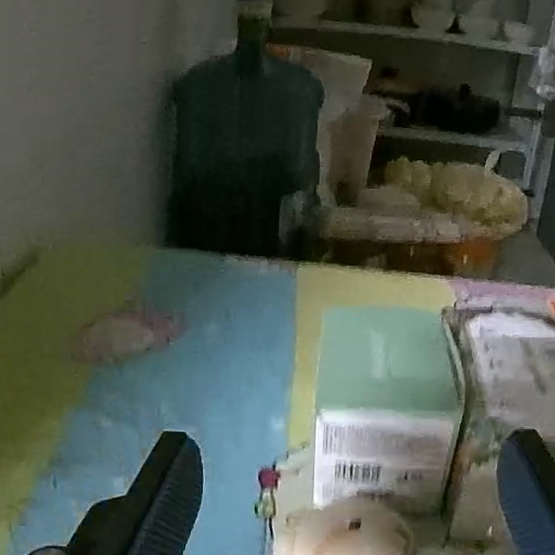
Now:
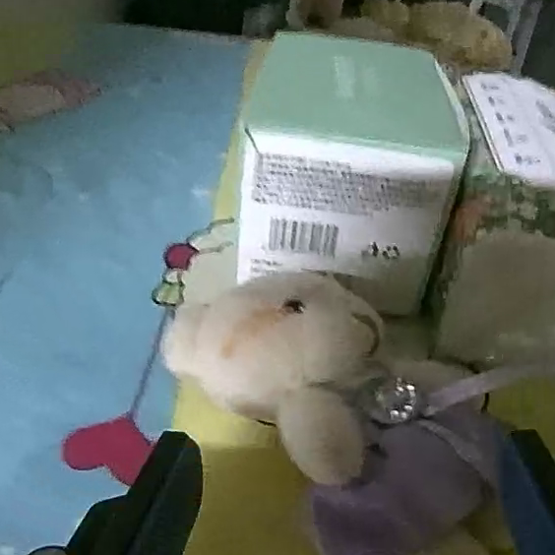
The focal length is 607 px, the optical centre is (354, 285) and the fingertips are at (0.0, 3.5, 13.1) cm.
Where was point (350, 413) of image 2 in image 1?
out of view
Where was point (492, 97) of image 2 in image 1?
[487, 343]
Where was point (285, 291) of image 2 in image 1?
[349, 514]
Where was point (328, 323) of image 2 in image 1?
[378, 533]
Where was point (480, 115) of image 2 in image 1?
[477, 364]
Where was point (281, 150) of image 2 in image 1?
[339, 420]
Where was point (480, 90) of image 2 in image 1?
[478, 335]
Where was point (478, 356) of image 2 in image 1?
[480, 537]
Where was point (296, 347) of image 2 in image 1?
[359, 551]
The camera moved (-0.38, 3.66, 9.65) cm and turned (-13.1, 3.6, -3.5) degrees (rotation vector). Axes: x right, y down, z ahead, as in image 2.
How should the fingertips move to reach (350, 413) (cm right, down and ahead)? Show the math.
Match in image 1: out of view, so can't triangulate
Depth ≈ 13.8 cm
Right of the camera = (x - centre x) × depth / focal length = (350 - 354) × 13.8 / 607 = -0.1 cm
Down from the camera = (y - centre y) × depth / focal length = (413 - 285) × 13.8 / 607 = 2.9 cm
From the fingertips = (right, down, depth) - fingertips = (-0.1, 2.9, 13.8) - (0.0, 3.5, 13.1) = (-0.1, -0.6, 0.7) cm
If I closed now, would that point be between the fingertips? maybe
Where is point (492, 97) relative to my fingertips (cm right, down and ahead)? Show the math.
Match in image 1: (487, 343)
Lens distortion: too large to triangulate
Depth ≈ 23.4 cm
Right of the camera ≈ 5.6 cm
Down from the camera ≈ -7.6 cm
From the fingertips = (right, down, depth) - fingertips = (5.6, -7.6, 23.4) - (0.0, 3.5, 13.1) = (5.6, -11.1, 10.3) cm
If I closed now, would that point be between the fingertips? no
